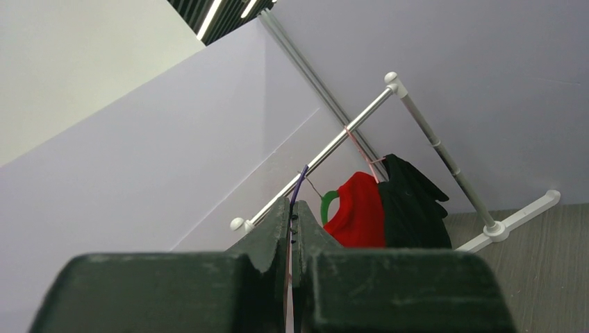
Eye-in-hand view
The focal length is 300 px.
distance from camera to the surface at <46, 235> in inches? A rough figure will do. Just the number.

23

Note to self: check how much farther the surface at <392, 122> is from the camera than the surface at <35, 130>. Measure in inches. A rough figure will do. Just the number.

11

Need to know the nearer one: the surface at <224, 41> or the surface at <149, 90>.

surface at <149, 90>

The surface at <195, 60> is how far from the camera in inches? A rough figure will do. Just the number.

32

Work out how far the surface at <533, 290> is from the camera's viewpoint. Measure in inches. A rough figure will do. Just the number.

26

